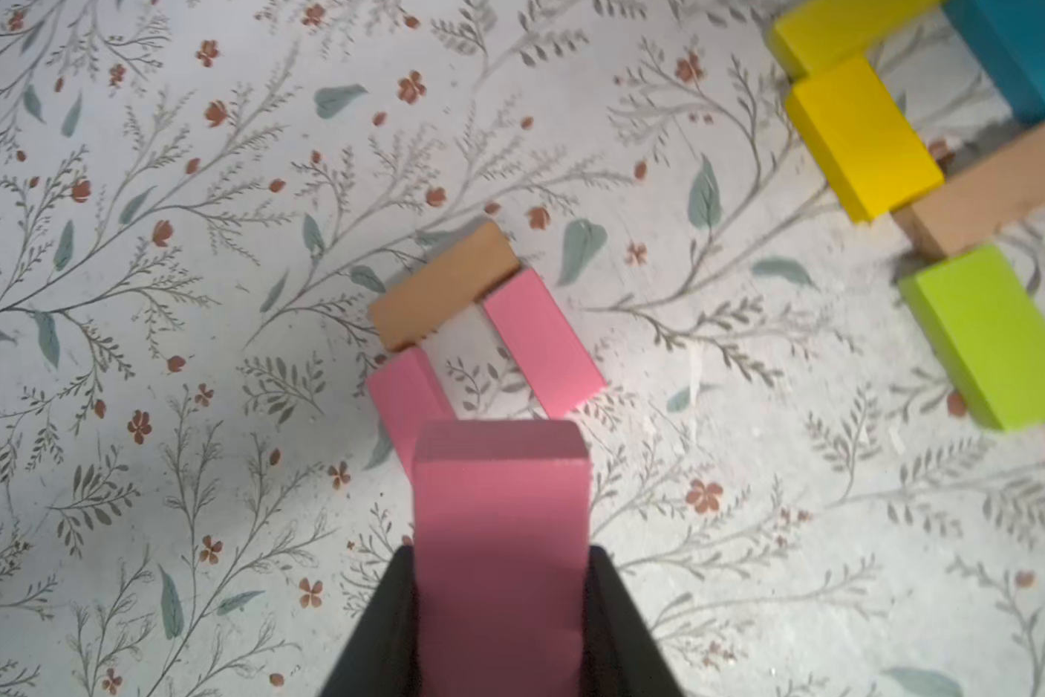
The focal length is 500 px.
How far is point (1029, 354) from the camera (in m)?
0.179
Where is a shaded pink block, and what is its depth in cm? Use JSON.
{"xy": [406, 392], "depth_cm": 23.4}
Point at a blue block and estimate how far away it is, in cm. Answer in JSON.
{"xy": [1035, 36], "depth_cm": 19.2}
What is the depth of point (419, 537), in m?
0.079
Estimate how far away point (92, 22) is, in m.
0.337
